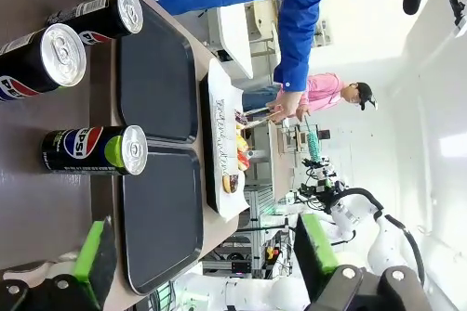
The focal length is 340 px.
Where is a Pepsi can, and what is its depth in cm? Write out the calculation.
Location: (101, 149)
Opposite edges: (94, 127), (94, 174)
Apparent size = 174 − 127 = 47 px
Physical size ≈ 4.7 cm
Depth = focal length × physical size / apparent size = 340 × 4.7 / 47 = 34.0 cm
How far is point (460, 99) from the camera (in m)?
2.686
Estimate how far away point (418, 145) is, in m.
3.420
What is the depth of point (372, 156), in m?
3.864
